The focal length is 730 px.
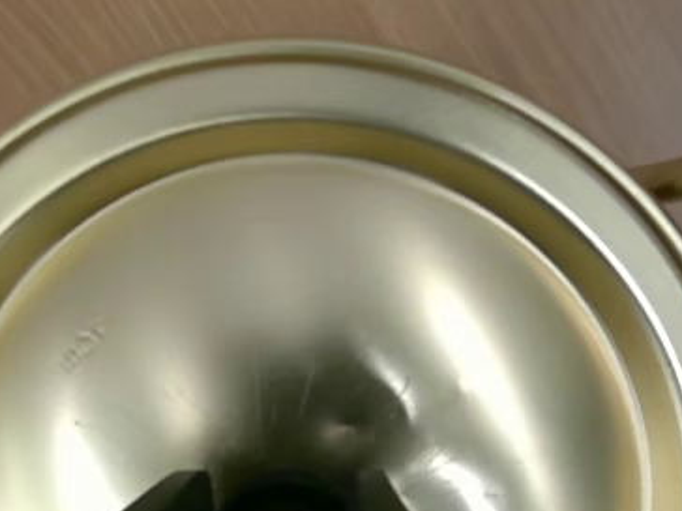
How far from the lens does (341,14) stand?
0.202 m

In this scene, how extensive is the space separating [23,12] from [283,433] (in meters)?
0.142

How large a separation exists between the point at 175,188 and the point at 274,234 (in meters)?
0.021

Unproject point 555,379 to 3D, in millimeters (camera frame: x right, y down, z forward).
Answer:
(41, 24, 137)

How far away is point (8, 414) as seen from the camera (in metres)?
0.143

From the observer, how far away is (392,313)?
0.139 meters

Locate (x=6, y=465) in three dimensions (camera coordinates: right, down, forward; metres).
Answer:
(-0.067, 0.042, 0.143)

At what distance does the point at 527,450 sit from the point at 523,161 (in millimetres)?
55

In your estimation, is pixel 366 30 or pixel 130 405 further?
pixel 366 30

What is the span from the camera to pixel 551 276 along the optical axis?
13.7 centimetres

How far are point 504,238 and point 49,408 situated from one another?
9.5 cm

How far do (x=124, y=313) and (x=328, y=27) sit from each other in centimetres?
10.2

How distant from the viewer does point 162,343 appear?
14.2 centimetres

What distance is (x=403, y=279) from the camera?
5.47 inches

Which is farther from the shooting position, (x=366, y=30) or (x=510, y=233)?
(x=366, y=30)

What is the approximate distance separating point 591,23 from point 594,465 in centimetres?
12.2

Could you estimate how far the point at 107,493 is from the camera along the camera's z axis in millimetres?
141

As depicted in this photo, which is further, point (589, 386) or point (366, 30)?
point (366, 30)

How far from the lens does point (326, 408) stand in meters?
0.140

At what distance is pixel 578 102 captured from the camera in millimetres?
201

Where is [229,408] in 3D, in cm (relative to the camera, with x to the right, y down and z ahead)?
(-2.2, 3.0, 14.0)
